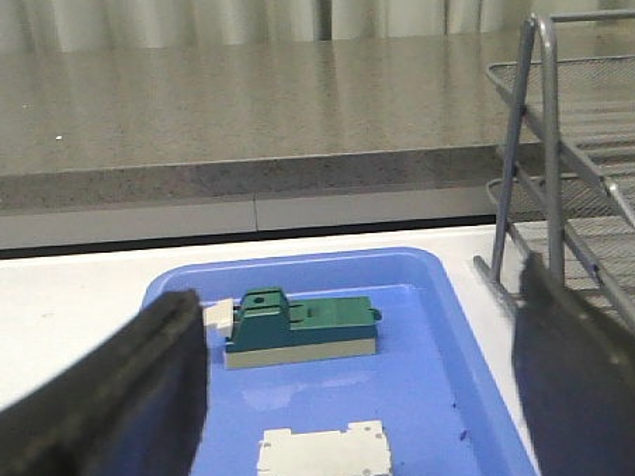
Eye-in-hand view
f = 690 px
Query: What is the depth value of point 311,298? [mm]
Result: Roughly 646 millimeters.
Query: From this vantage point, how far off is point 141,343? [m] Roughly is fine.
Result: Roughly 0.10 meters.
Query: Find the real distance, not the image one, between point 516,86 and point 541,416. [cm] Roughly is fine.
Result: Roughly 44 centimeters.
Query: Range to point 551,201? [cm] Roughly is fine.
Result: Roughly 45 centimeters.
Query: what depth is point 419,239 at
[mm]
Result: Roughly 748 millimeters.
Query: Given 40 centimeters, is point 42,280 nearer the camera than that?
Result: No.
